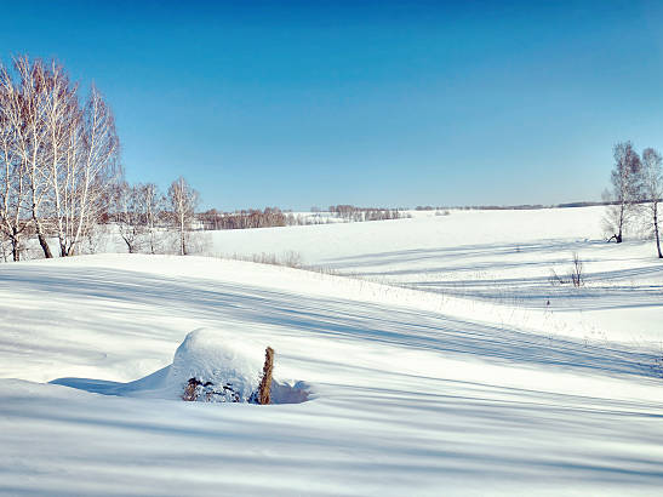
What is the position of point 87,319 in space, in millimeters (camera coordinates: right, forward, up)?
(-3155, 4671, -922)

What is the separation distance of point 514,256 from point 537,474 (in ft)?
106

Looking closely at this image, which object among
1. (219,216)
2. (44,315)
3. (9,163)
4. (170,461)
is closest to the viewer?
(170,461)

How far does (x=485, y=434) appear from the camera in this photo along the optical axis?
74.0 inches

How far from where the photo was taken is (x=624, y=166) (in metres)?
30.2

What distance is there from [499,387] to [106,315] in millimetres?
5076

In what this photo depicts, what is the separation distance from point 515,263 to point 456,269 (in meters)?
4.61

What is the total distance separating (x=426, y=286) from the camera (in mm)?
20908

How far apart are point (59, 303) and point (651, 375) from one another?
10.2 meters

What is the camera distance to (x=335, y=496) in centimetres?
114

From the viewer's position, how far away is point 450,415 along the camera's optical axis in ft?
7.13

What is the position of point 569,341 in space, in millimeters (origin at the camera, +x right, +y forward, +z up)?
(6091, 9204, -2381)

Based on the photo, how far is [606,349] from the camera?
874 cm

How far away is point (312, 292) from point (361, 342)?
188 inches

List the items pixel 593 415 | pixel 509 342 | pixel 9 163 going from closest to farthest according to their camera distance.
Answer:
1. pixel 593 415
2. pixel 509 342
3. pixel 9 163

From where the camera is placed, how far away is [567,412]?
2.63 metres

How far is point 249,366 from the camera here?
2.59 m

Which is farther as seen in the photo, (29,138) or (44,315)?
(29,138)

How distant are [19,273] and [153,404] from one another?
775 cm

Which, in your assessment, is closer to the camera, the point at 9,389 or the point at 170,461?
the point at 170,461

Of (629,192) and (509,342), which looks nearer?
(509,342)

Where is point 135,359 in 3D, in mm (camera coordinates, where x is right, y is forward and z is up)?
(-2009, 3689, -1138)

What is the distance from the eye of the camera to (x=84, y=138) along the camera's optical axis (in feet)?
47.5
